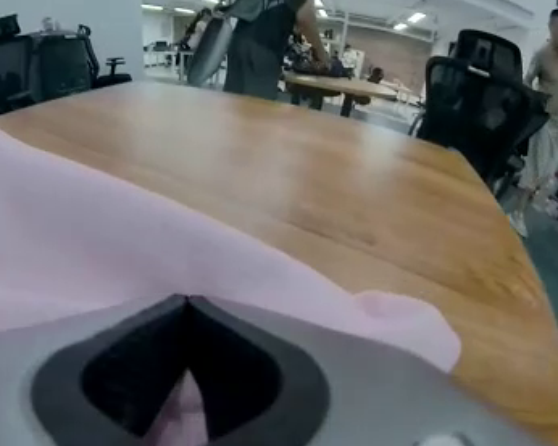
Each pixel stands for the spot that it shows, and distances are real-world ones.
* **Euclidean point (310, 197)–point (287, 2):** 1255 mm
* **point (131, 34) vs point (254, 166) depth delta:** 2222 mm
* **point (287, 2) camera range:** 961 mm
